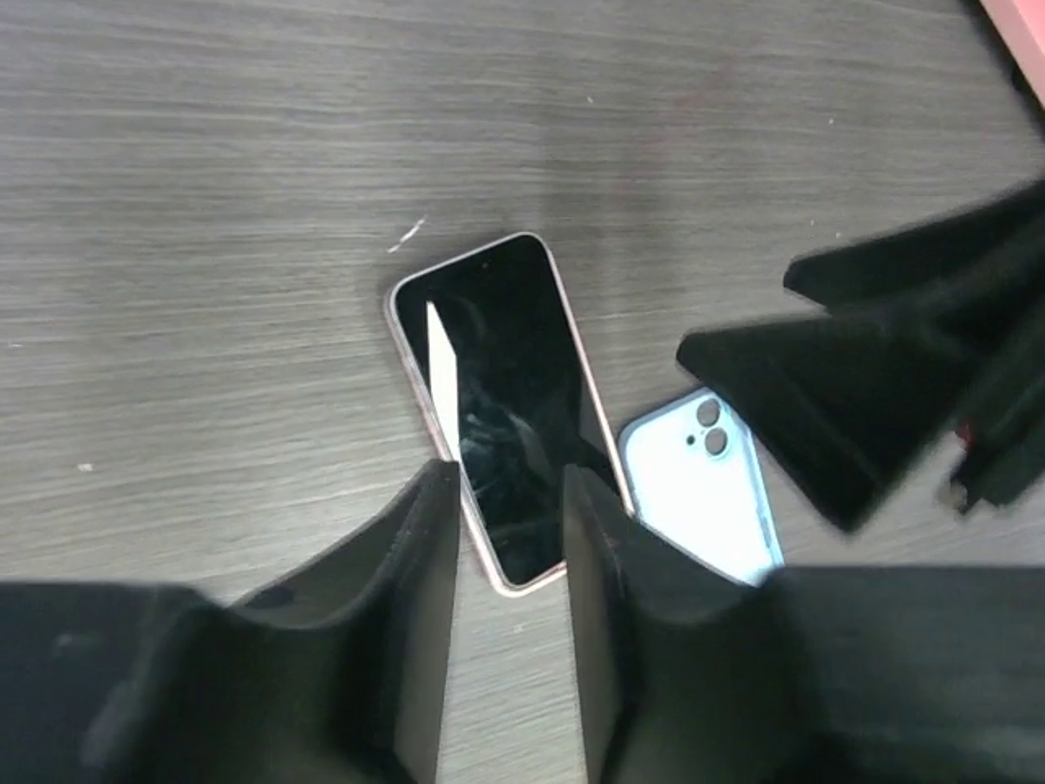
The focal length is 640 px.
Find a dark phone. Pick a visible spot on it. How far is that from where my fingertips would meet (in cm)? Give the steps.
Where the fingertips would meet: pixel (509, 474), depth ≈ 14.9 cm
Dark phone: pixel (484, 317), depth ≈ 27.9 cm
Ahead = object depth - fingertip depth = 27.9 - 14.9 = 13.0 cm
Right of the fingertips ≈ -1.4 cm
Down from the fingertips ≈ -5.2 cm
Total distance = √(ahead² + right² + down²) = √(13.0² + (-1.4)² + (-5.2)²) = 14.1 cm
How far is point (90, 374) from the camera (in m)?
0.245
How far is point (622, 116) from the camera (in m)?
0.315
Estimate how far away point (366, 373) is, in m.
0.285
